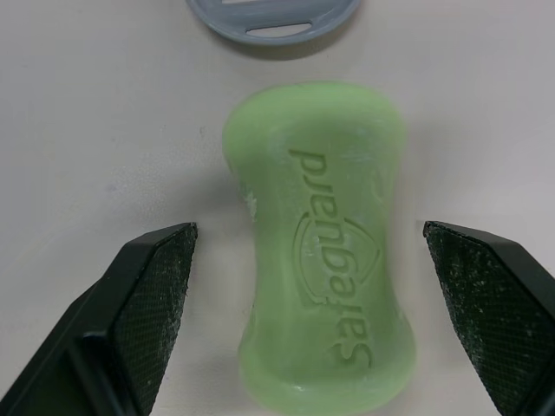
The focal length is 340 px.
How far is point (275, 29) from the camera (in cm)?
9.9
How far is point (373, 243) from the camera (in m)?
0.083
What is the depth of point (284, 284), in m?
0.082
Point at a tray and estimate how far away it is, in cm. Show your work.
Pixel: (273, 18)
Edges: (202, 23), (344, 23)
Apparent span = 344 - 202 = 142 px
Actual span: about 4.1 cm
Depth = focal length * actual span / apparent span = 340 * 4.1 / 142 = 9.8 cm
